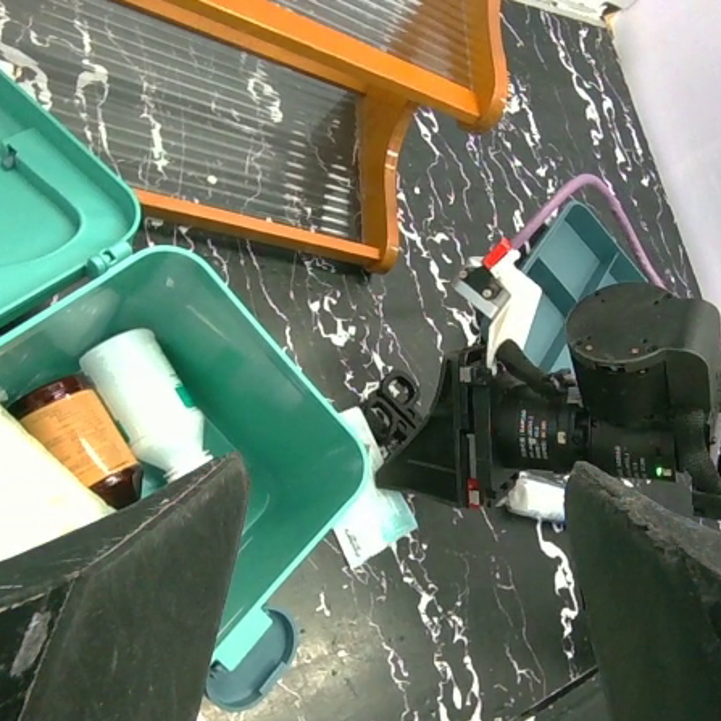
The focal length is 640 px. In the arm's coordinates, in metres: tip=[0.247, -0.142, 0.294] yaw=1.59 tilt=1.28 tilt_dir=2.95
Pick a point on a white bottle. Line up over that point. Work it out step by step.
White bottle: pixel (128, 370)
Where the gripper would land: (141, 555)
Gap right in the picture: about -0.029 m
Gap up in the picture: about 0.095 m
Picture right, in the arm's axes = (cos(yaw), sin(yaw)) = (cos(1.59), sin(1.59)) = (-0.019, 1.000)
Picture up, in the arm's axes = (-sin(yaw), cos(yaw)) = (-1.000, -0.019)
Move = gap right * picture right + gap up * picture up = -0.029 * (-0.019, 1.000) + 0.095 * (-1.000, -0.019) = (-0.094, -0.031) m
New position = tip + move = (0.247, -0.142) + (-0.094, -0.031) = (0.153, -0.173) m
Distance to move = sqrt((-0.094)^2 + (-0.031)^2) = 0.099 m
Lined up before the move (within 0.02 m)? 0.099 >= 0.02, so no
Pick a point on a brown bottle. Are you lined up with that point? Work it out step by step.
Brown bottle: pixel (63, 415)
Where the gripper would land: (141, 555)
Gap right in the picture: about -0.057 m
Gap up in the picture: about 0.064 m
Picture right, in the arm's axes = (cos(yaw), sin(yaw)) = (cos(1.59), sin(1.59)) = (-0.019, 1.000)
Picture up, in the arm's axes = (-sin(yaw), cos(yaw)) = (-1.000, -0.019)
Move = gap right * picture right + gap up * picture up = -0.057 * (-0.019, 1.000) + 0.064 * (-1.000, -0.019) = (-0.063, -0.058) m
New position = tip + move = (0.247, -0.142) + (-0.063, -0.058) = (0.184, -0.200) m
Distance to move = sqrt((-0.063)^2 + (-0.058)^2) = 0.086 m
Lined up (within 0.02 m)? 0.086 >= 0.02, so no
